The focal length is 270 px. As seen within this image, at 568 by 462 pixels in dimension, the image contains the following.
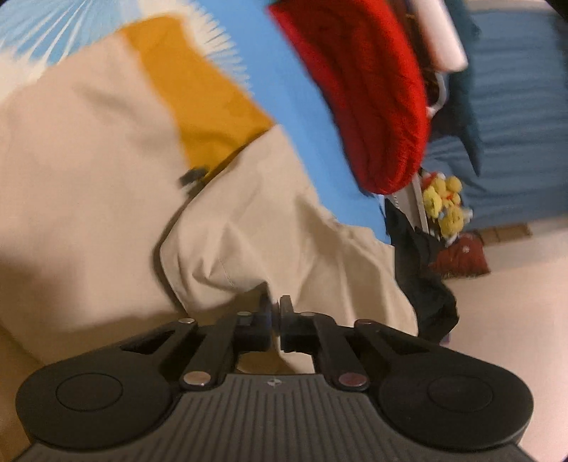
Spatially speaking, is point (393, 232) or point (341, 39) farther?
point (393, 232)

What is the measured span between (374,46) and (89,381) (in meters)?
0.57

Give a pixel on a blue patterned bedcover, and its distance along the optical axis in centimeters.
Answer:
(284, 89), 41.0 centimeters

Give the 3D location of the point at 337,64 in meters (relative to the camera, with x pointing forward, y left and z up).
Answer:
(0.451, -0.123, 0.357)

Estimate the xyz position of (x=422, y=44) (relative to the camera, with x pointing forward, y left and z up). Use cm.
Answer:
(42.5, -33.9, 45.0)

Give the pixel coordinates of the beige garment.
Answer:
(249, 227)

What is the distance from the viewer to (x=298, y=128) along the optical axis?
1.391 ft

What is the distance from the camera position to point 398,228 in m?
0.92

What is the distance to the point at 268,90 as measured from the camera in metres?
0.36

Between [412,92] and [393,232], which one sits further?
[393,232]

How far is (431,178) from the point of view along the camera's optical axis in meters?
1.31

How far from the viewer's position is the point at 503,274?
3.811ft

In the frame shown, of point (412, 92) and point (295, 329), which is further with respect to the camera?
point (412, 92)

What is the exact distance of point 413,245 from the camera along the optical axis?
96.7cm

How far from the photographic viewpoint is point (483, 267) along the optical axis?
1185 mm

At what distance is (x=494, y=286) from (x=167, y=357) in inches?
72.20

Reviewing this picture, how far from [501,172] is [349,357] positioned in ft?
7.25

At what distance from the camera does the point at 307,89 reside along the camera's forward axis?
495mm

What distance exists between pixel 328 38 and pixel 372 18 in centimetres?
10.4
